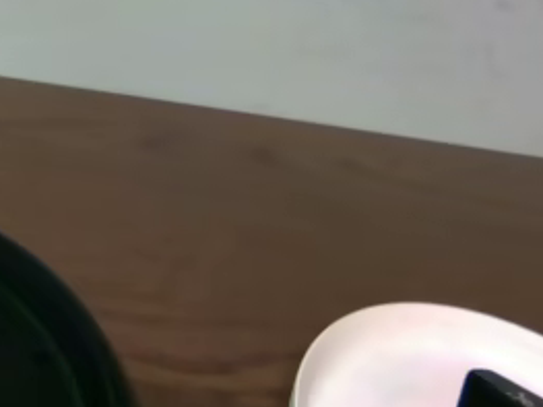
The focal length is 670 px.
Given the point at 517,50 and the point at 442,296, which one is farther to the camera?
the point at 517,50

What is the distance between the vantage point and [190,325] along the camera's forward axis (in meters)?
0.365

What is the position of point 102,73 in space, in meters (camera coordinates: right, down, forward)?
(-0.152, -0.118, 0.589)

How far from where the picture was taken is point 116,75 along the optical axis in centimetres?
59.3

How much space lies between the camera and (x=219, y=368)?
344 mm

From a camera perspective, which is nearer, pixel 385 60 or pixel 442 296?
pixel 442 296

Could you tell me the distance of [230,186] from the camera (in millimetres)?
506

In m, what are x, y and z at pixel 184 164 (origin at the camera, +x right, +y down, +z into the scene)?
(-0.068, -0.030, 0.518)

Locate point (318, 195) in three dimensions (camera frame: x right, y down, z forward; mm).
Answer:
(33, -6, 527)

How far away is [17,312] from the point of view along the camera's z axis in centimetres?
32.6

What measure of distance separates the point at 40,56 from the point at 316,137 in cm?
25.8

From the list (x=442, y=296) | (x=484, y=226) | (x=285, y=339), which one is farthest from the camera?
(x=484, y=226)

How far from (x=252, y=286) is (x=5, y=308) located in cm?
14.8

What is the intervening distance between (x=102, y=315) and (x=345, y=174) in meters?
0.276

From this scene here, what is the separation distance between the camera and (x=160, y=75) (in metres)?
0.598

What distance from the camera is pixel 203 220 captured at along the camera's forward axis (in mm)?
458

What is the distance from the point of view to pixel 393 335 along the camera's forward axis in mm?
358

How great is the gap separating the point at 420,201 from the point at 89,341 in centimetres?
32.7

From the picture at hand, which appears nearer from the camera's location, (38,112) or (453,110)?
(38,112)

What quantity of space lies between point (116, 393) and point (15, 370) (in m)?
0.053

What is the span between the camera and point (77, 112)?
0.551 meters

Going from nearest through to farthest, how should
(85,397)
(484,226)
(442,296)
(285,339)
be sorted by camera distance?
1. (85,397)
2. (285,339)
3. (442,296)
4. (484,226)

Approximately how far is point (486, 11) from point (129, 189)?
34.3cm
